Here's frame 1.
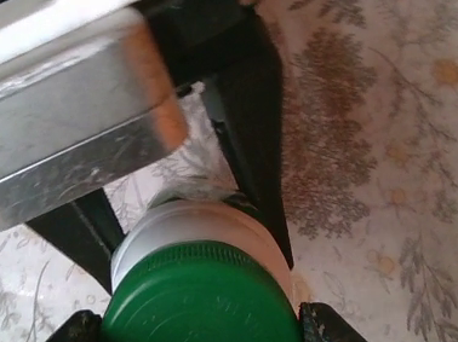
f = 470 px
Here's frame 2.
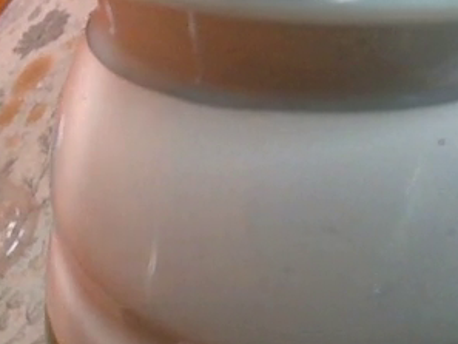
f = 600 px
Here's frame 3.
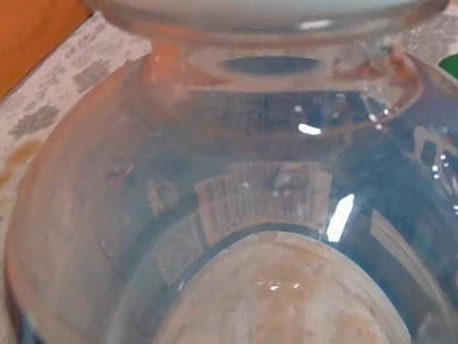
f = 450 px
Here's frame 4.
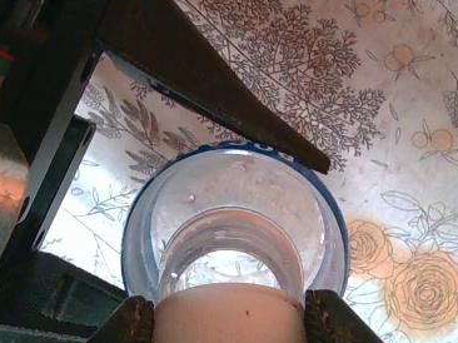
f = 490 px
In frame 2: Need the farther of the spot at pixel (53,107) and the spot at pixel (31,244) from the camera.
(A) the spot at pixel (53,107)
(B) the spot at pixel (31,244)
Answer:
A
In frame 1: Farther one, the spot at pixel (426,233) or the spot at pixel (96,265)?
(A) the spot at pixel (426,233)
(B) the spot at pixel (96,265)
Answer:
A
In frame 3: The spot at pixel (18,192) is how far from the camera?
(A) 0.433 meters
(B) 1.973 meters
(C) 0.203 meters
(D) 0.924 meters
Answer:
A
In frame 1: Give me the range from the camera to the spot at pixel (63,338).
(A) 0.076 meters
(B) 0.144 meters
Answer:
A
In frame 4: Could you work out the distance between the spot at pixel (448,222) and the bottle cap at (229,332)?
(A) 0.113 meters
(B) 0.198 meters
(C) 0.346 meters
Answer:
B
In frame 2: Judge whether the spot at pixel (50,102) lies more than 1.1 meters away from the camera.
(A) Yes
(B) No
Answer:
B
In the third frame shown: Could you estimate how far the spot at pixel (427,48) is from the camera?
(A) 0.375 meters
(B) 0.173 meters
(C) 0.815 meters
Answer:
A
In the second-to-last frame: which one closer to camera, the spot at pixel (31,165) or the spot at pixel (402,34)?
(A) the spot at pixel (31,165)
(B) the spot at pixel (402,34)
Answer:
B
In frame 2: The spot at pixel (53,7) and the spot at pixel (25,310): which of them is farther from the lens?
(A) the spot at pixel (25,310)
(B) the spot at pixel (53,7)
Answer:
B
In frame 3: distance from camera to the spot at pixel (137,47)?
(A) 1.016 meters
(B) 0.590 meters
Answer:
B
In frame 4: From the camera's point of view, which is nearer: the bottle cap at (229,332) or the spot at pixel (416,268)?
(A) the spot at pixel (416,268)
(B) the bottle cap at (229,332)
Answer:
B
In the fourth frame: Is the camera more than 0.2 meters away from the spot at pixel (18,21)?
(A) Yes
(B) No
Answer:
B
